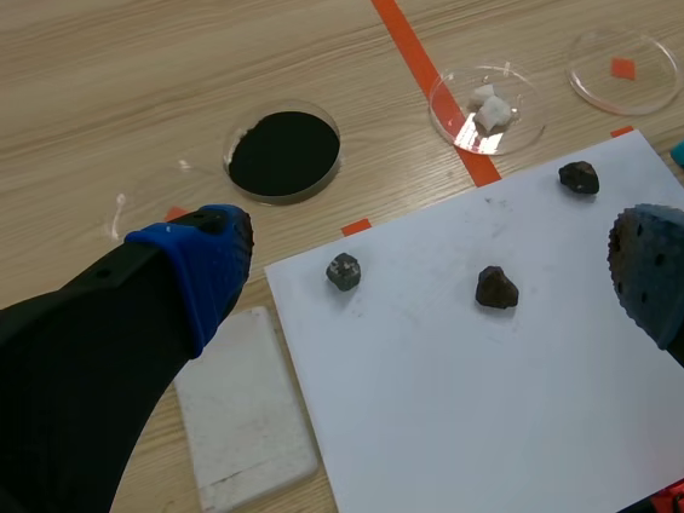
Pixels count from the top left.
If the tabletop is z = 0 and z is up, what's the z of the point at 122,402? 0.217 meters
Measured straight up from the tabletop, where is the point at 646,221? 0.210 meters
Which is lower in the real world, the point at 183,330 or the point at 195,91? the point at 195,91
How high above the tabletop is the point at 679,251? 0.216 meters
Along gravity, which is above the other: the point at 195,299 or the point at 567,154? the point at 195,299
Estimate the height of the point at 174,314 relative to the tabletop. 0.210 meters
